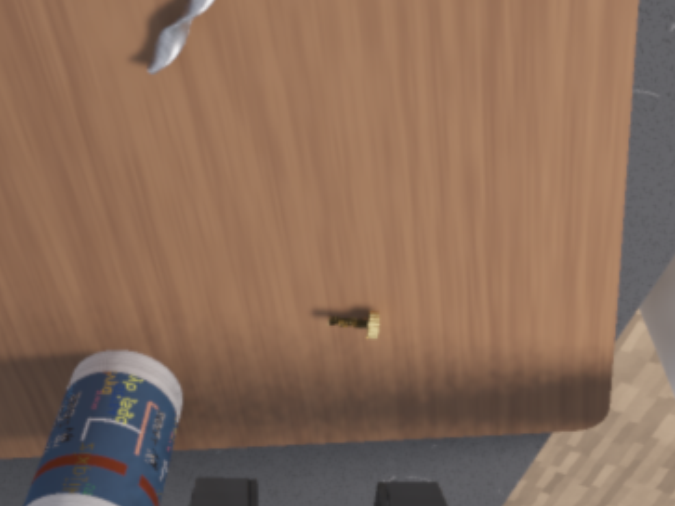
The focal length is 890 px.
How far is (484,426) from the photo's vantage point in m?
0.440

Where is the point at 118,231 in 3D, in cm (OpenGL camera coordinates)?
(-9.5, 0.9, -37.8)

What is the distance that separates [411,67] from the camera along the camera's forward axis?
0.334 metres

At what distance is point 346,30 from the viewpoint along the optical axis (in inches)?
12.84

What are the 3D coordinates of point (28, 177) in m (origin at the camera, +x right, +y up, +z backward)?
(-0.130, 0.032, -0.363)

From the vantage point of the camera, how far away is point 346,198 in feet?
1.203

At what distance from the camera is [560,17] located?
324 millimetres

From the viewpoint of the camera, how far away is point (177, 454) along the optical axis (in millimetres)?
458

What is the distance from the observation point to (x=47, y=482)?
0.354 m

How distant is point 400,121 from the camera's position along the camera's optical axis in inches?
13.66

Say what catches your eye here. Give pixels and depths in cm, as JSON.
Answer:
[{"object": "bolt", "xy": [359, 324], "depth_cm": 39.5}]
